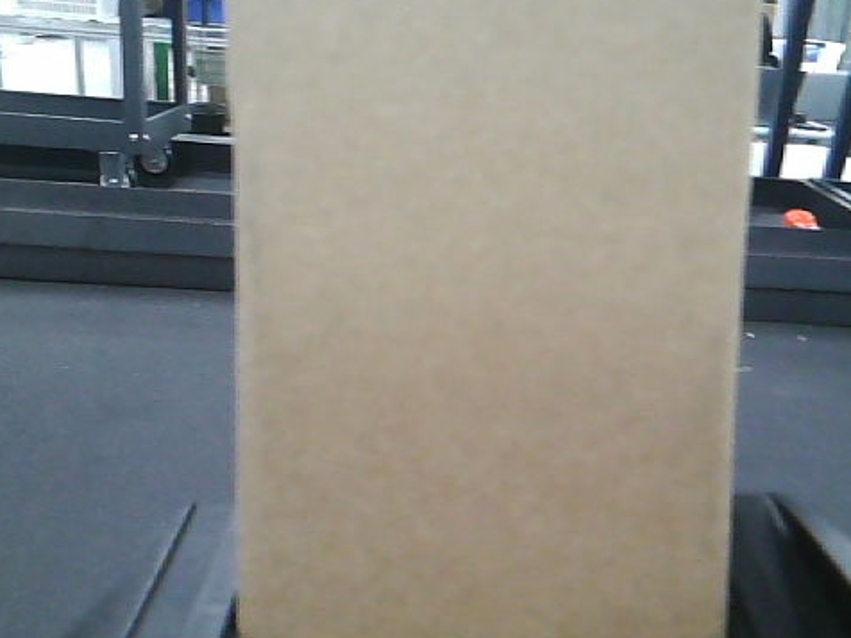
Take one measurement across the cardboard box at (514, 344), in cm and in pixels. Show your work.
True size ≈ 5.2 cm
Opposite edges: (236, 344), (739, 344)
Size in pixels = 739 − 236 = 503 px
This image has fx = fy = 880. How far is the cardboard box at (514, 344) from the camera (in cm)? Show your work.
Distance from the camera = focal length × true size ÷ size in pixels = 880 × 5.2 ÷ 503 = 9.1 cm
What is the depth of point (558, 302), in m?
0.091
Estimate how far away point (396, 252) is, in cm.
9.0
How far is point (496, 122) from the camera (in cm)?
8.8
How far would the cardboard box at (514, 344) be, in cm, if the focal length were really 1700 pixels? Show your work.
Distance from the camera = focal length × true size ÷ size in pixels = 1700 × 5.2 ÷ 503 = 17.6 cm
